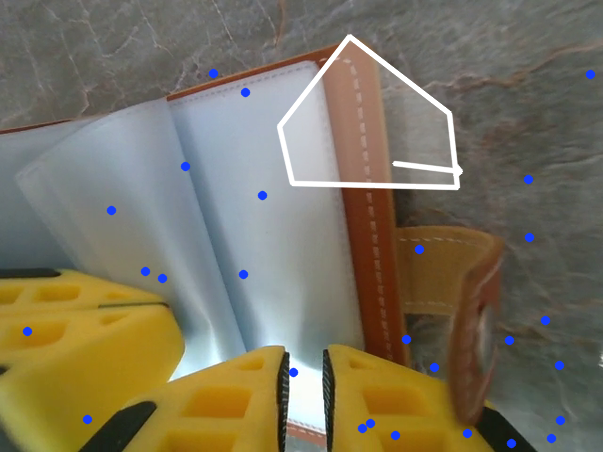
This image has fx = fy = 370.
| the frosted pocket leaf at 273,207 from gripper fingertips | 0.040 meters |
